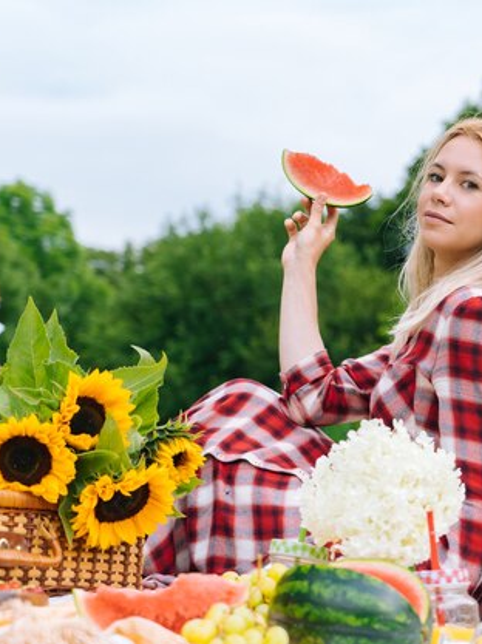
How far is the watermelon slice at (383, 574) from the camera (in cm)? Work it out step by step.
Opposite edges: (334, 562), (426, 622)
Real size ≈ 26.5 cm
Apparent size = √((426 − 334)² + (622 − 562)²) = 110 px
Focal length ≈ 1360 px
Distance from the camera = focal length × real size ÷ apparent size = 1360 × 26.5 ÷ 110 = 327.6 cm
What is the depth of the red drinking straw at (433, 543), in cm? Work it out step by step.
Opposite edges: (431, 509), (435, 570)
Real size ≈ 17.7 cm
Apparent size = √((435 − 431)² + (570 − 509)²) = 61 px
Distance from the camera = focal length × real size ÷ apparent size = 1360 × 17.7 ÷ 61 = 394.6 cm
